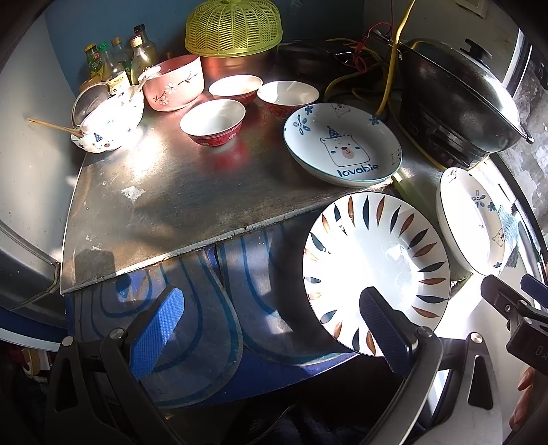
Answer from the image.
<question>Estimate depth: the metal counter at (164, 192). Roughly is fine.</question>
<answer>~11 inches</answer>
<question>State how much farther from the camera the pink bowl at (174, 82) is than the leaf-pattern plate at (377, 260). Roughly is fine.</question>
<answer>~4 inches</answer>
<question>How far does the pink bowl at (174, 82) sit from the metal counter at (164, 192)? Roughly is fine.</question>
<answer>~10 inches</answer>
<question>I'd like to know which is nearer the camera: the point at (201, 324) or the point at (121, 159).</question>
<answer>The point at (201, 324)</answer>
<question>I need to know: is the point at (324, 351) nearer the camera than the point at (211, 87) is?</question>
<answer>Yes</answer>
